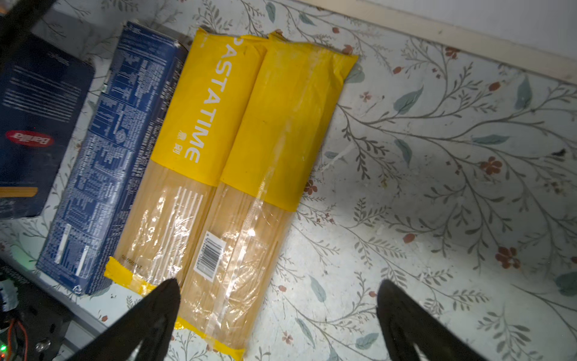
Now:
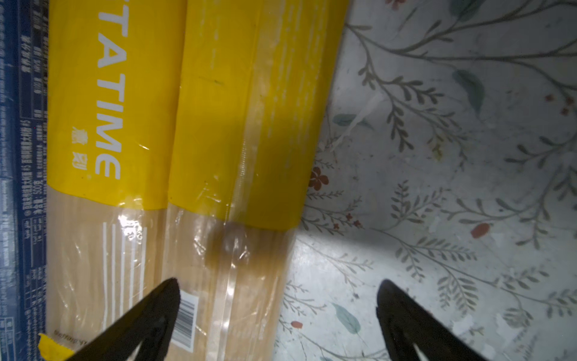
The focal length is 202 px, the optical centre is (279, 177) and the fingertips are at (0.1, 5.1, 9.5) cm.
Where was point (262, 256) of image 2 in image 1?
[270, 223]
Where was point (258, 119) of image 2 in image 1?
[281, 144]
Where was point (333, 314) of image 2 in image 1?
[309, 284]
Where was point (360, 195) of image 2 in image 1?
[335, 202]
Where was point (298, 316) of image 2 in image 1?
[284, 281]
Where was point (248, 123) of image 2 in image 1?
[276, 145]
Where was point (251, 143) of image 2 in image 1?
[275, 156]
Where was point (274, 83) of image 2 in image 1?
[293, 127]
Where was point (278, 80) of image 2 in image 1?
[295, 126]
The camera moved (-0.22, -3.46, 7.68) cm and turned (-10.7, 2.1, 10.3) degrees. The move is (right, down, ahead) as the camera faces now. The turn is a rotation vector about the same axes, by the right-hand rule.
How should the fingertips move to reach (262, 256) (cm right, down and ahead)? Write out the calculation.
Match in image 1: (270, 223)
Lens distortion: small
Corrected for the turn = (270, 223) rotated by (10.7, -2.1, -10.3) degrees = (268, 186)
Parallax in y = 186 - 256 = -70 px
Pixels from centre = 186 - 177 = 9 px
Depth = (focal length * move down - pixels from centre * move ahead) / parallax = (202 * (-3.46) - 9 * 7.68) / (-70) = (-698.92 - 69.12) / (-70) = -768.04 / (-70) = 11.0 cm
Right of the camera ≈ -0.9 cm
Down from the camera ≈ 4.0 cm
Offset = (right, down, depth) - fingertips = (-0.9, 4.0, 11.0) - (0.1, 5.1, 9.5) = (-1.0, -1.1, 1.5) cm
Would the fingertips close on that exact spot? no
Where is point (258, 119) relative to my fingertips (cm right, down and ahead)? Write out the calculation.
Match in image 1: (281, 144)
Lens distortion: small
Corrected for the turn = (281, 144) rotated by (10.7, -2.1, -10.3) degrees = (264, 105)
Parallax in y = 105 - 119 = -14 px
Pixels from centre = 105 - 177 = -72 px
Depth = (focal length * move down - pixels from centre * move ahead) / parallax = (202 * (-3.46) - (-72) * 7.68) / (-14) = (-698.92 - (-552.96)) / (-14) = -145.96 / (-14) = 10.4 cm
Right of the camera ≈ -1.1 cm
Down from the camera ≈ -2.7 cm
Offset = (right, down, depth) - fingertips = (-1.1, -2.7, 10.4) - (0.1, 5.1, 9.5) = (-1.2, -7.8, 0.9) cm
Would the fingertips close on that exact spot? no
